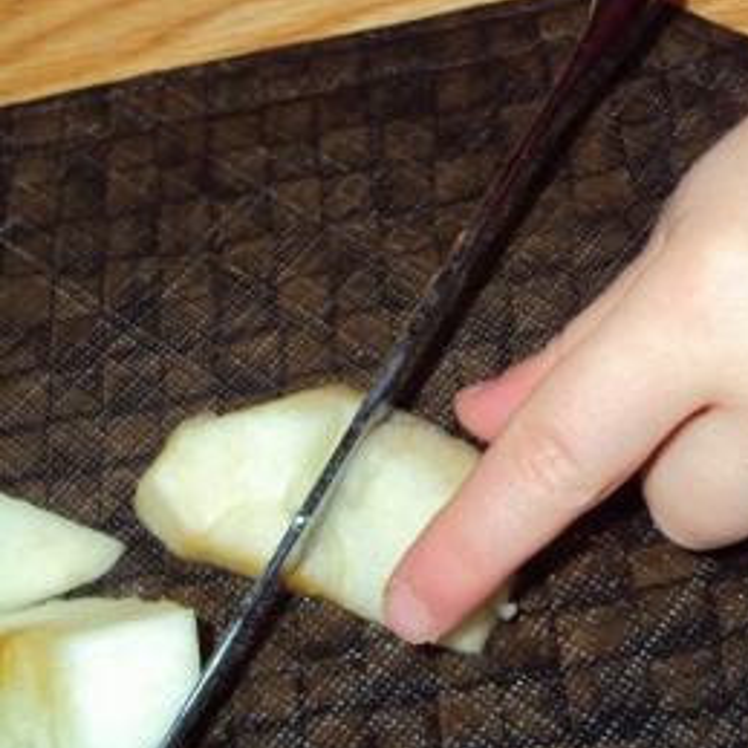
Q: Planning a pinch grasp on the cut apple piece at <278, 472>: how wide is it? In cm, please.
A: 2.7 cm
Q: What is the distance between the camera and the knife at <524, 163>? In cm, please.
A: 34.6 cm
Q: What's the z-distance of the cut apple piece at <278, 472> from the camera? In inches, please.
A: 13.1 in
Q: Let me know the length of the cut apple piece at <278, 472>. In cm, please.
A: 4.9 cm
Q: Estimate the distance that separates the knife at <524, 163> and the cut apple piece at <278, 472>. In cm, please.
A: 5.3 cm
